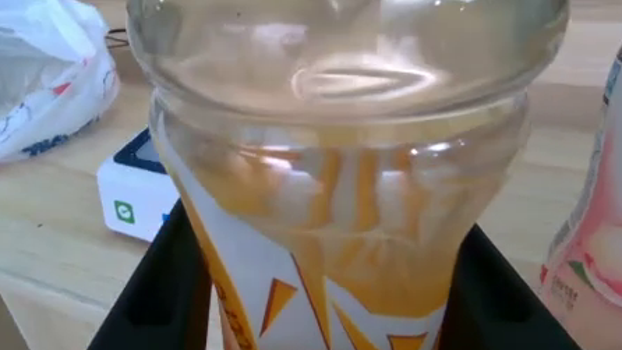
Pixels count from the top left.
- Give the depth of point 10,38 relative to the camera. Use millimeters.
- 580 mm
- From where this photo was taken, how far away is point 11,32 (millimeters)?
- 575 mm
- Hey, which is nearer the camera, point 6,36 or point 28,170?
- point 28,170
